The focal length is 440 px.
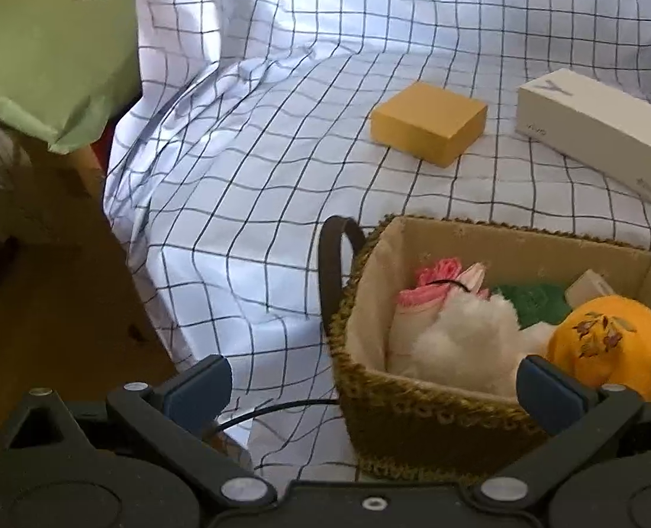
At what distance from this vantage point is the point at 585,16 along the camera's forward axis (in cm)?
46.8

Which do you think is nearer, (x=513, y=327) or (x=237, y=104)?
(x=513, y=327)

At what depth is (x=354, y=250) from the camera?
289mm

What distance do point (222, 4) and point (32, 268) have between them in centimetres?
127.5

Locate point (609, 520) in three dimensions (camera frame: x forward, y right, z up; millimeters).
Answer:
(44, 38, -36)

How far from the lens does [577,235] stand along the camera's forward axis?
29.3 cm

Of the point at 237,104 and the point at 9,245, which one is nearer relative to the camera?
the point at 237,104

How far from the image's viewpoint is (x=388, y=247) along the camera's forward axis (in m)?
0.295

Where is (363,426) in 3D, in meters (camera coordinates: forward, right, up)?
(0.193, 0.016, -0.075)

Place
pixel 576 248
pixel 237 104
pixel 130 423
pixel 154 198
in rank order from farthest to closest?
pixel 237 104
pixel 154 198
pixel 576 248
pixel 130 423

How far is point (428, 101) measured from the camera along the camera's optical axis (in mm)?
405

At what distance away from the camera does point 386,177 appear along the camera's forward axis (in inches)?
14.79

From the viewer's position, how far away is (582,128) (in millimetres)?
337

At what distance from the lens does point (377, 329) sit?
9.63 inches

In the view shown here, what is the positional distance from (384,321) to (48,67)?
0.390 m

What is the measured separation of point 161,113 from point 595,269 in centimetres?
45.0

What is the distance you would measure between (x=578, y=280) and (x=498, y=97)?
28.4 cm

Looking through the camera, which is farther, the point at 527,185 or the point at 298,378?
the point at 298,378

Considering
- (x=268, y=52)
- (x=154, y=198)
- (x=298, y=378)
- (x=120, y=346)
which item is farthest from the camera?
(x=120, y=346)

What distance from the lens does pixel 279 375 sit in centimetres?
39.5

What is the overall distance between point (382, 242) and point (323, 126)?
21.8cm

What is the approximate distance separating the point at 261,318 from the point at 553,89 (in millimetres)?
355

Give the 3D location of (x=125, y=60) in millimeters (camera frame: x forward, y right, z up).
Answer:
(381, -209, 202)
